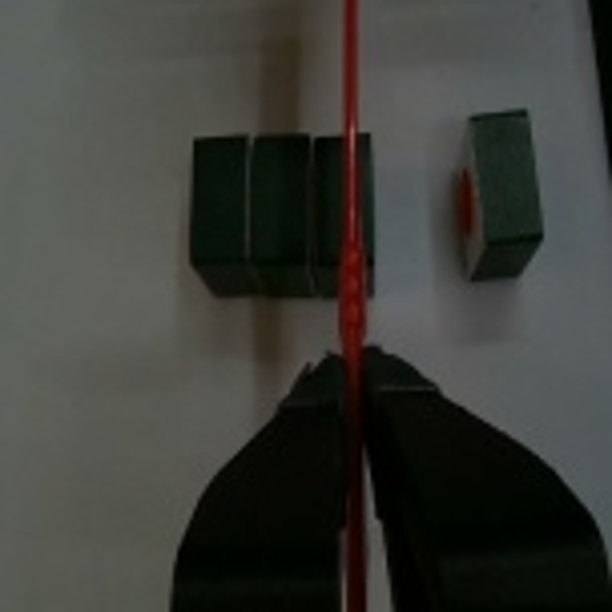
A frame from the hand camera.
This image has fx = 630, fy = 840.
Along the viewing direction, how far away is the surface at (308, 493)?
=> 0.084 meters.
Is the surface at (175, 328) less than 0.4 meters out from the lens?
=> Yes.
